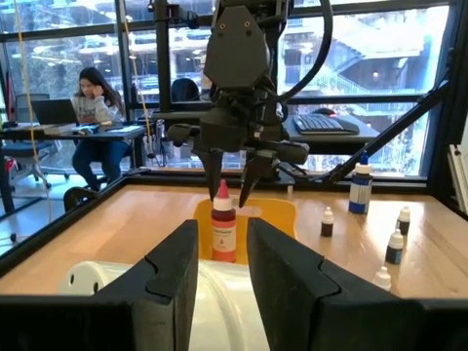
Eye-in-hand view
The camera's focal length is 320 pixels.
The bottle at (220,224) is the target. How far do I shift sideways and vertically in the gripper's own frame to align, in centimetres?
right: 3.0, down: 16.0
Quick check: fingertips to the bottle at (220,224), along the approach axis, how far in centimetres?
30.5
